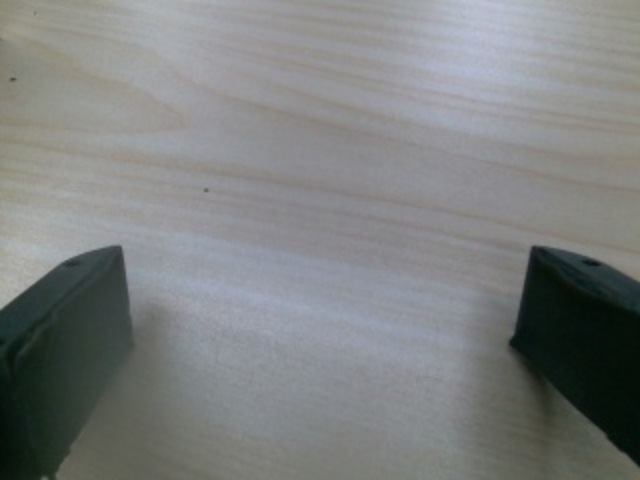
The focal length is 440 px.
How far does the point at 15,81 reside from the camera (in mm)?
133

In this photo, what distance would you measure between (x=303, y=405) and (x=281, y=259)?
0.04 meters

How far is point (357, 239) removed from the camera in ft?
0.37

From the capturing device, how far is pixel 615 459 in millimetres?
84

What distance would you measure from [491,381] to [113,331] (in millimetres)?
79

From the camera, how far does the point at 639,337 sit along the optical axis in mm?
66

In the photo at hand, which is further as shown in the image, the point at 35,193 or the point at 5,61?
the point at 5,61

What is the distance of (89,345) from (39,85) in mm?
106

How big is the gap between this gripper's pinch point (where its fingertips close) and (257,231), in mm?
19

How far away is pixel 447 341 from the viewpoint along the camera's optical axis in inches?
3.96

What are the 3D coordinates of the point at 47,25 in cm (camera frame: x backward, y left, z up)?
(-14.5, 9.7, 7.6)

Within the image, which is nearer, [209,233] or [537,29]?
[209,233]

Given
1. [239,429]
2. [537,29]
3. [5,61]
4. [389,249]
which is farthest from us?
[537,29]

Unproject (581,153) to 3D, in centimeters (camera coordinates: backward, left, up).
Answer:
(-12.9, -7.4, 2.5)

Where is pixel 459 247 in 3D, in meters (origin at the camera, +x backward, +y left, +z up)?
(-0.112, -0.035, -0.002)

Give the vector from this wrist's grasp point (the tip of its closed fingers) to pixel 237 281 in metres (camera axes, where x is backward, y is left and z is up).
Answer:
(0.006, 0.020, -0.004)

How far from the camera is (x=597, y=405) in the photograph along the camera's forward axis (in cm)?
7.4

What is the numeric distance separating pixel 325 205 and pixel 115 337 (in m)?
0.06

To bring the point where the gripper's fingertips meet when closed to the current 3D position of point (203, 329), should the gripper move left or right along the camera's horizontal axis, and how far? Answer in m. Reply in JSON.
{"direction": "left", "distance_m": 0.027}

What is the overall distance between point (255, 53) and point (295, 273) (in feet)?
0.26

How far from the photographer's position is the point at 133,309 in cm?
10.1

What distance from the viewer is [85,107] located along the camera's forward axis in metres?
0.13

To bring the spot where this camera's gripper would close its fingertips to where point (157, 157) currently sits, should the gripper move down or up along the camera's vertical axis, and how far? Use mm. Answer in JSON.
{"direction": "up", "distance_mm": 30}

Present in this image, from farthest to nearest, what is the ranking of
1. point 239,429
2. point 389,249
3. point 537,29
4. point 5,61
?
point 537,29 > point 5,61 > point 389,249 > point 239,429

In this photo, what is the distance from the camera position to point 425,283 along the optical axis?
0.11 meters

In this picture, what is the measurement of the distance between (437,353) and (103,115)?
0.12 meters

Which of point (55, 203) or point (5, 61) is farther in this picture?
point (5, 61)
